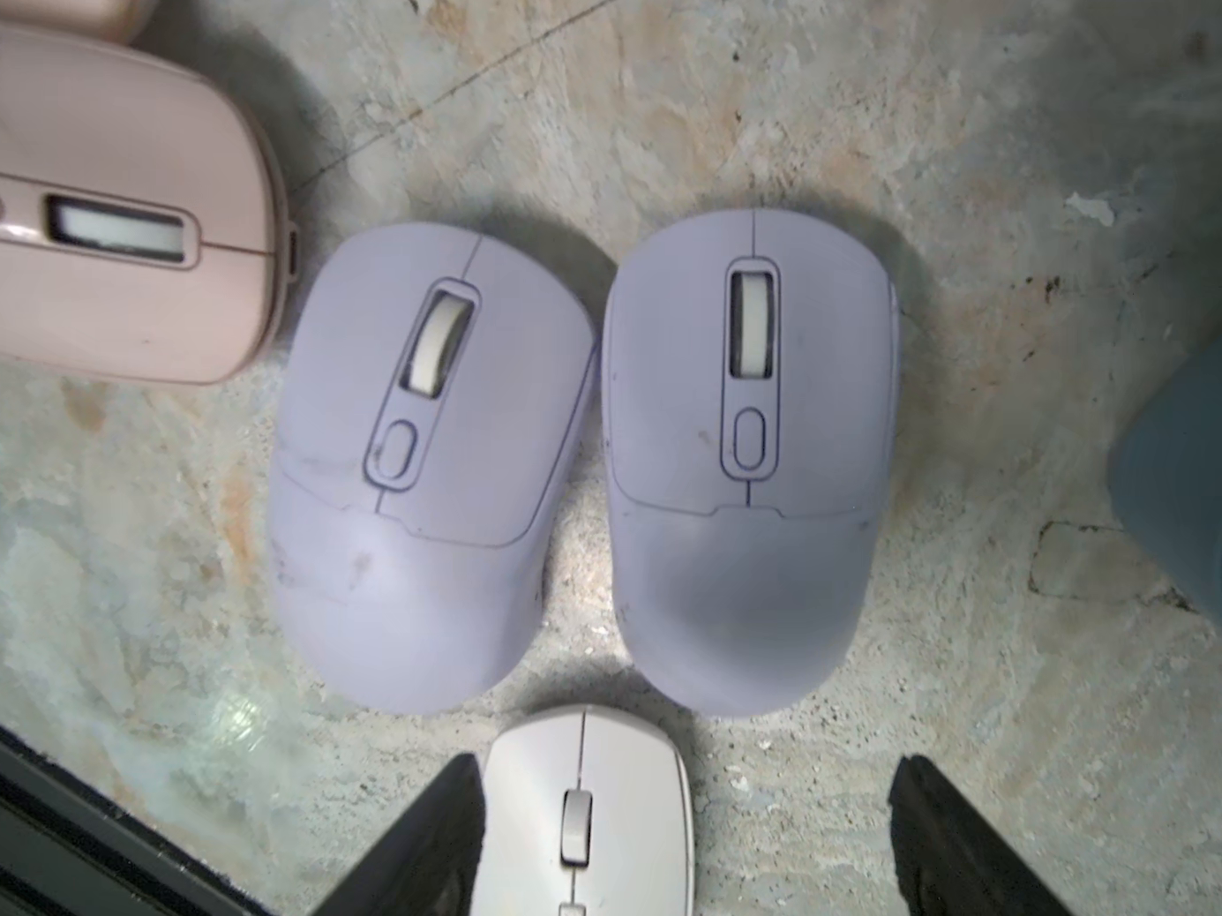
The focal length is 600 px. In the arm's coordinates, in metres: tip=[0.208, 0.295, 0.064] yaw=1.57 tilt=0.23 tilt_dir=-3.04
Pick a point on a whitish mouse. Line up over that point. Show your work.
Whitish mouse: pixel (583, 846)
Where the gripper would land: (683, 676)
Gap right in the image ≈ -0.024 m
Gap up in the image ≈ -0.048 m
Image right, in the arm's axes = (cos(yaw), sin(yaw)) = (cos(1.57), sin(1.57)) = (0.001, 1.000)
Image up, in the arm's axes = (-sin(yaw), cos(yaw)) = (-1.000, 0.001)
Move = gap right × image right + gap up × image up = -0.024 × (0.001, 1.000) + (-0.048) × (-1.000, 0.001) = (0.048, -0.024) m
New position = tip + move = (0.208, 0.295) + (0.048, -0.024) = (0.256, 0.271) m
Length of the move = √(0.048² + (-0.024)²) = 0.054 m
Lined up already (within 0.02 m)? 0.054 ≥ 0.02, so no
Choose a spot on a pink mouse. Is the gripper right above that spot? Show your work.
Pink mouse: pixel (46, 198)
Where the gripper would land: (683, 676)
Gap right in the image ≈ -0.112 m
Gap up in the image ≈ 0.088 m
Image right, in the arm's axes = (cos(yaw), sin(yaw)) = (cos(1.57), sin(1.57)) = (0.001, 1.000)
Image up, in the arm's axes = (-sin(yaw), cos(yaw)) = (-1.000, 0.001)
Move = gap right × image right + gap up × image up = -0.112 × (0.001, 1.000) + 0.088 × (-1.000, 0.001) = (-0.088, -0.112) m
New position = tip + move = (0.208, 0.295) + (-0.088, -0.112) = (0.120, 0.183) m
Length of the move = √((-0.088)² + (-0.112)²) = 0.142 m
Lined up (within 0.02 m)? 0.142 ≥ 0.02, so no
